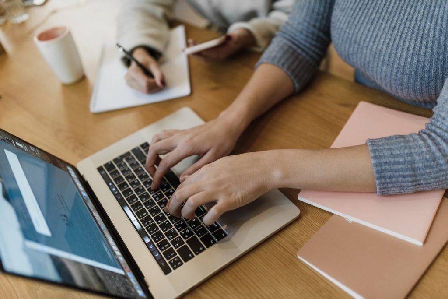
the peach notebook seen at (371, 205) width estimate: 215 millimetres
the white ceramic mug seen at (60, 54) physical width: 74 millimetres
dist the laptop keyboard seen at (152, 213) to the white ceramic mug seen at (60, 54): 476 millimetres
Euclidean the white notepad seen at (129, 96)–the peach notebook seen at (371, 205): 573 millimetres
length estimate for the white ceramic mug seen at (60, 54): 131 millimetres
